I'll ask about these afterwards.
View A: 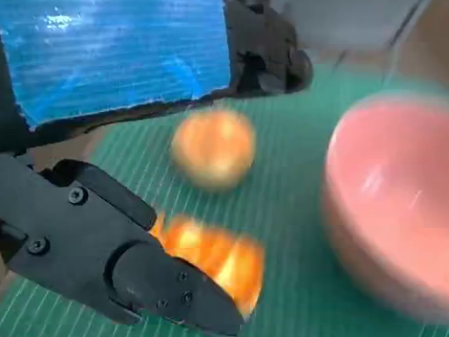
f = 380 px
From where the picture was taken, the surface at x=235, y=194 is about 35.2 centimeters away.
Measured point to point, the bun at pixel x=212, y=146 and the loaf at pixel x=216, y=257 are 10.5 centimeters apart.
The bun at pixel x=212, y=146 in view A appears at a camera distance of 33.1 centimeters.
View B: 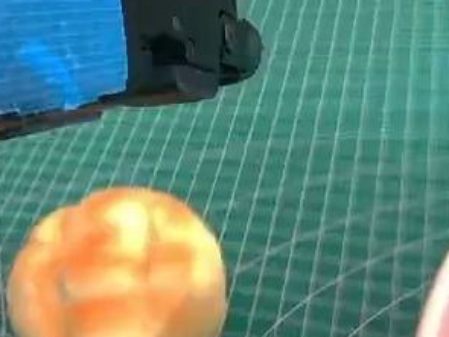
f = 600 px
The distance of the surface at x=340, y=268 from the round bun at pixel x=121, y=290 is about 9.0 centimeters.
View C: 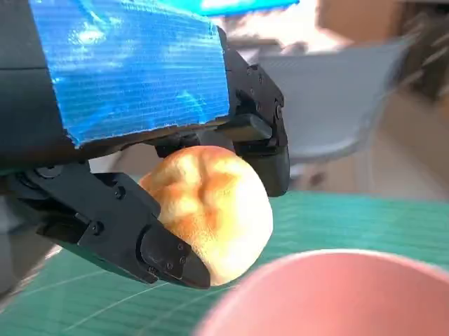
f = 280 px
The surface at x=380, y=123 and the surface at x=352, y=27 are 84.8 centimeters apart.
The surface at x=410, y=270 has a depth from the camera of 17.4 centimeters.
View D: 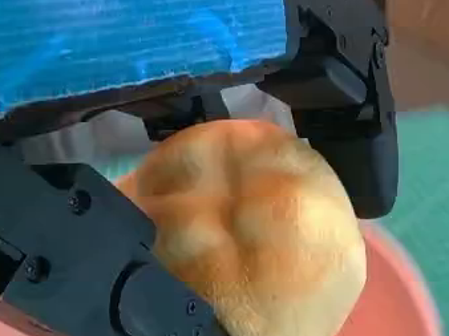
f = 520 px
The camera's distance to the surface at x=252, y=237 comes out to 11.8 centimeters.
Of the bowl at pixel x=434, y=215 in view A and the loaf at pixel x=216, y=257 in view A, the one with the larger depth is the bowl.
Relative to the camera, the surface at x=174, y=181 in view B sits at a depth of 27.0 centimeters.
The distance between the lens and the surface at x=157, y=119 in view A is 40.2 centimeters.
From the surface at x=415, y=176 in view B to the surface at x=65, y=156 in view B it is 15.8 centimeters.
